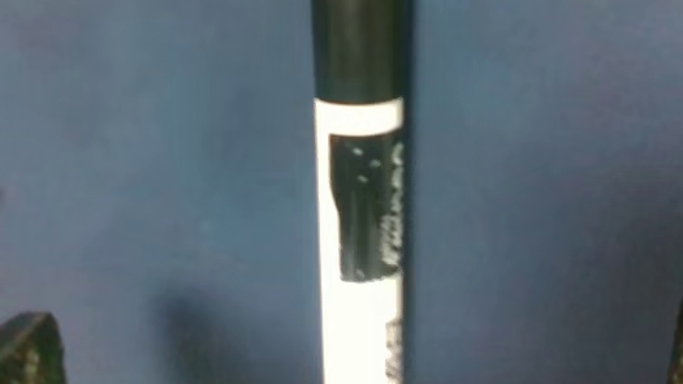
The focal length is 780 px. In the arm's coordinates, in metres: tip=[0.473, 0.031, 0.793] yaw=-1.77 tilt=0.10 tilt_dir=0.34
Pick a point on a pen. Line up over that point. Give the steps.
Pen: pixel (359, 165)
Spot straight below the gripper: (361, 281)
Offset right in the image ≈ 0.000 m
Offset up in the image ≈ 0.021 m
Image right, in the arm's axes = (cos(yaw), sin(yaw)) = (cos(-1.77), sin(-1.77)) = (-0.198, -0.980)
Image up, in the arm's axes = (-sin(yaw), cos(yaw)) = (0.980, -0.198)
Move = offset right × image right + offset up × image up = 0.000 × (-0.198, -0.980) + 0.021 × (0.980, -0.198) = (0.021, -0.004) m
Goal = tip + move = (0.473, 0.031) + (0.021, -0.004) = (0.494, 0.027) m
Length of the move = √(0.021² + (-0.004)²) = 0.021 m
Lined up before moving (within 0.02 m)? 0.021 ≥ 0.02, so no
